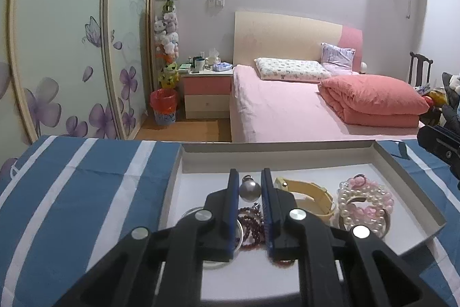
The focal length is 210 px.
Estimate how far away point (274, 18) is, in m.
1.901
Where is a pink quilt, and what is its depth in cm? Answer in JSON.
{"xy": [266, 110], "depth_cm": 122.4}
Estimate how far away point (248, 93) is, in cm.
144.7
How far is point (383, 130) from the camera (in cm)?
112.1
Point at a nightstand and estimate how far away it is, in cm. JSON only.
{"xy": [206, 90], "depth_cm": 186.6}
